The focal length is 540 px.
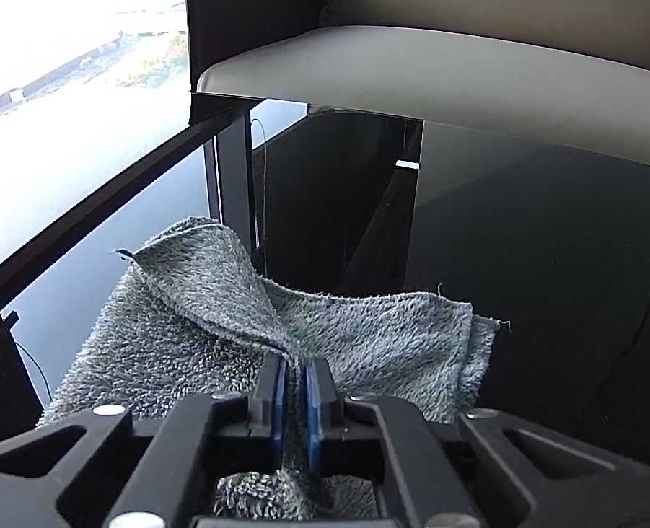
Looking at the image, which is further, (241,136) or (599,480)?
(241,136)

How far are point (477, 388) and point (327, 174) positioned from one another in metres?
0.21

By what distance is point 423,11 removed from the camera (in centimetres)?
111.4

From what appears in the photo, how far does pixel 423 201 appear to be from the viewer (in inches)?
13.52

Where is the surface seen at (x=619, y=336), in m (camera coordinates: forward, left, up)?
(0.238, -0.148, -0.037)

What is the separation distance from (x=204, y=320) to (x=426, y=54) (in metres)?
0.83

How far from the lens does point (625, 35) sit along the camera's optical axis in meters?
1.01

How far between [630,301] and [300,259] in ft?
0.61

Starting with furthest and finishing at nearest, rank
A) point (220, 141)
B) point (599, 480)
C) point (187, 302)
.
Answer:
point (220, 141) > point (187, 302) > point (599, 480)

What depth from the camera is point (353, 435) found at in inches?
3.71

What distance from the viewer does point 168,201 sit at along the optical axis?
342mm

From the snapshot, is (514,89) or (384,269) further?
(514,89)

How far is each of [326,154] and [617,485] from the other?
0.36 m

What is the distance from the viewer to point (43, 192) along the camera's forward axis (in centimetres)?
35.8

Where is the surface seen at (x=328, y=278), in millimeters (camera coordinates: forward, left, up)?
(277, -2, -8)

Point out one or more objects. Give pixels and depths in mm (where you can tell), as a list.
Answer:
- towel (374, 339): 224 mm
- tall window (13, 7)

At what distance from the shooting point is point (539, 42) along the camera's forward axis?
1.07m

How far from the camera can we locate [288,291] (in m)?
0.25
